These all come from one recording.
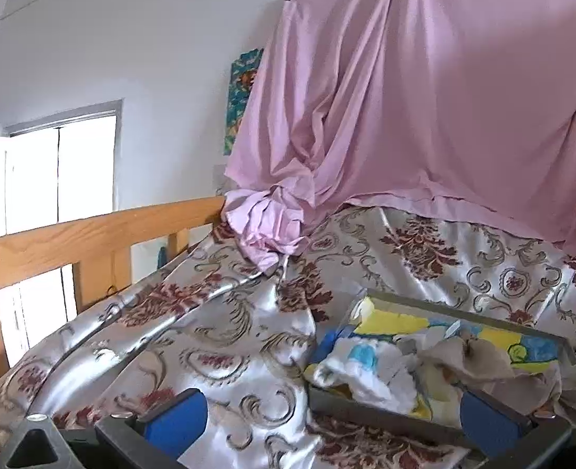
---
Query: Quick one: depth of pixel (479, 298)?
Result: 60.9 cm, roughly.
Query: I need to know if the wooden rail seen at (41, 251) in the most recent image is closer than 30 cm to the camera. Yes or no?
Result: no
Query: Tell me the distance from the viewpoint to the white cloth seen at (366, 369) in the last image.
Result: The depth is 37.9 cm.
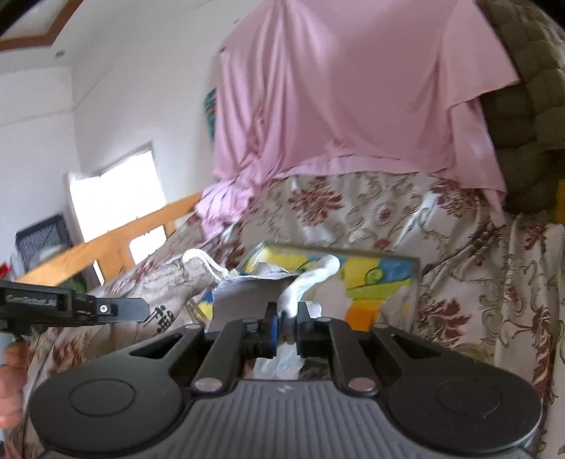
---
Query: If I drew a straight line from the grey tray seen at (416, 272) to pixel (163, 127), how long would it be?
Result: Around 150.6 cm.
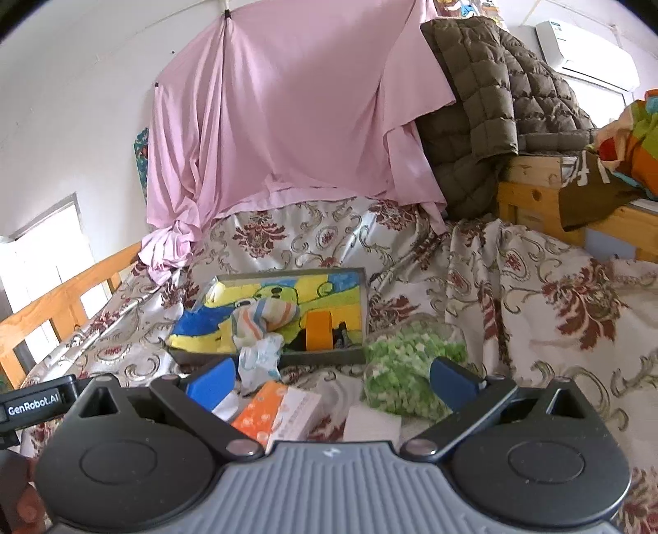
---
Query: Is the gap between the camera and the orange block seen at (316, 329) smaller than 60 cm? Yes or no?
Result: yes
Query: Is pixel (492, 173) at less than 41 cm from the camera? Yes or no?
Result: no
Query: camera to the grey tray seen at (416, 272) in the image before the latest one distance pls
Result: Depth: 43.3 cm.
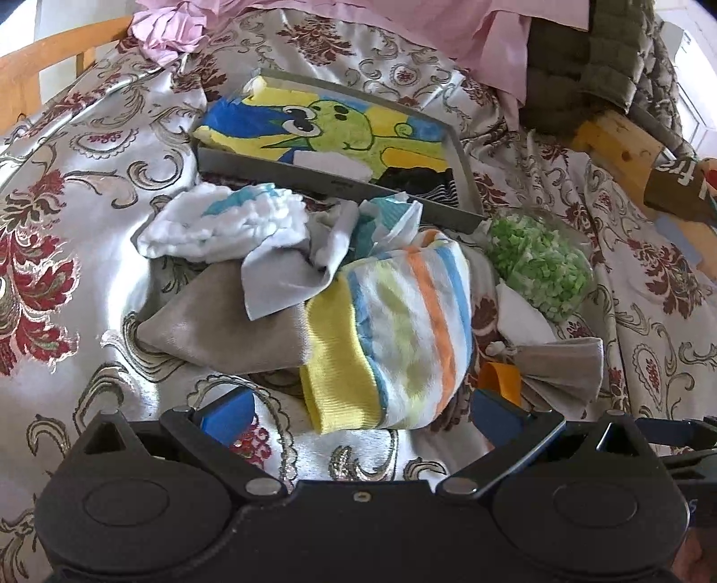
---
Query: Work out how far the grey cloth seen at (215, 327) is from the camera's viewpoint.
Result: I'd say 18.0 cm.
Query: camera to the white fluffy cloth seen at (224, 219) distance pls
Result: That's 19.4 cm.
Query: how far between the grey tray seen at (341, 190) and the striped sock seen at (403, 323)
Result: 20.9 cm
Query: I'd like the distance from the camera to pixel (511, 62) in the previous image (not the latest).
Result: Approximately 59.4 cm.
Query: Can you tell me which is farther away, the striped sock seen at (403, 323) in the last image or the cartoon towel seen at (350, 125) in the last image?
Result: The cartoon towel is further away.
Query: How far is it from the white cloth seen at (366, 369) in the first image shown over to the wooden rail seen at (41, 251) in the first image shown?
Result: Just about 39.6 cm.
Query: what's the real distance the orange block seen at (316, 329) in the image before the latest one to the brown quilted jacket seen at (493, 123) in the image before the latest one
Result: It comes to 60.3 cm.
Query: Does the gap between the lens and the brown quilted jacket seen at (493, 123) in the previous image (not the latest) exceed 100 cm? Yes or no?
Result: no
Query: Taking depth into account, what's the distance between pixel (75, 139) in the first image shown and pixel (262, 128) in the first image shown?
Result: Best guess: 94.4 cm.
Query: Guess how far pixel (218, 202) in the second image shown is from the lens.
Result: 84.4 cm, roughly.
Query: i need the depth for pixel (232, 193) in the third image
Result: It's 106.6 cm away.
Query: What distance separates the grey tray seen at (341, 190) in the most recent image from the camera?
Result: It's roughly 34.9 cm from the lens.
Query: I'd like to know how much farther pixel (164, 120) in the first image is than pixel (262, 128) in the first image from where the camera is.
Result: Around 19.5 cm, I think.
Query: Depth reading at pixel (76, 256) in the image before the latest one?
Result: I'd say 126.5 cm.
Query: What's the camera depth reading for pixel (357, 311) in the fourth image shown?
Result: Pixel (357, 311) in the fourth image shown sits about 19.7 cm away.
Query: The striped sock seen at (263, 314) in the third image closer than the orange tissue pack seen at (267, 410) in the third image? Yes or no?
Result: no
